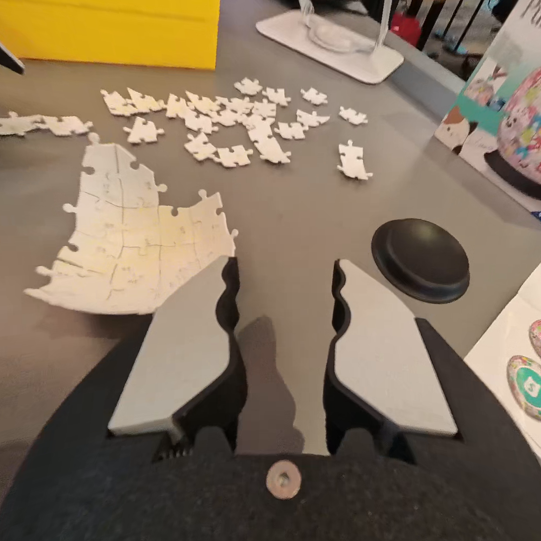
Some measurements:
[request] I'm wondering how far pixel 396,238 is from pixel 313,355. Give it in mm. Tell me briefly.
[reply] distance from pixel 313,355 to pixel 396,238 is roughly 128mm
[request] I'm wondering how far pixel 168,64 is from pixel 399,391. Give it in mm. Tell me briefly.
[reply] distance from pixel 399,391 to pixel 168,64 is roughly 436mm
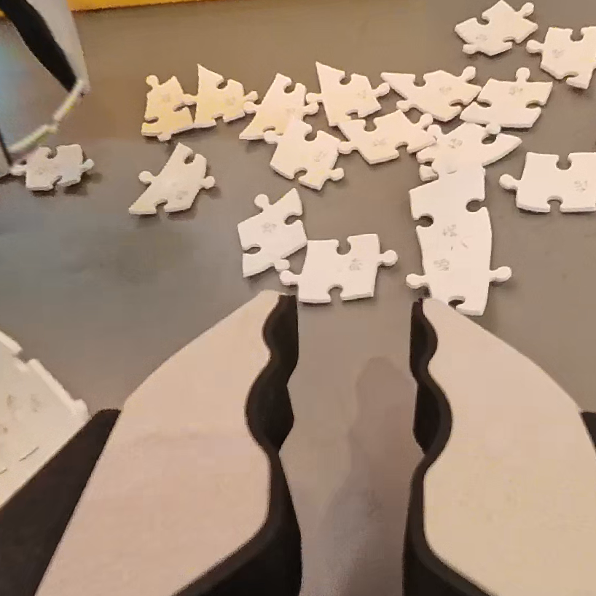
[request] I'm wondering how far pixel 451,10 is from pixel 140,251. Give it in mm. Tell me briefly.
[reply] distance from pixel 140,251 to pixel 451,10 is roughly 183mm
[request] I'm wondering how far pixel 399,149 is from pixel 438,459. Give it in mm. Tell me briefly.
[reply] distance from pixel 438,459 to pixel 399,149 is roughly 181mm
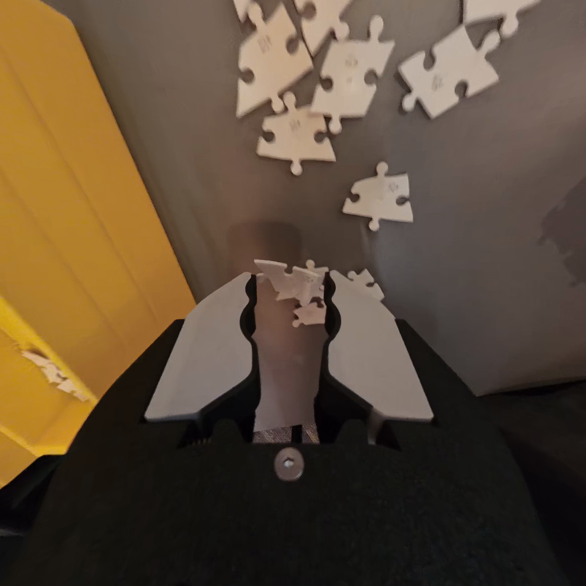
[request] I'm wondering how far pixel 102,366 is from pixel 17,25. Give it in mm. Tell me briefly.
[reply] distance from pixel 17,25 to pixel 102,366 is roughly 121mm
[request] I'm wondering how far pixel 128,113 is from pixel 352,345. Give it in mm. Tell me briefly.
[reply] distance from pixel 352,345 to pixel 128,113 is roughly 158mm
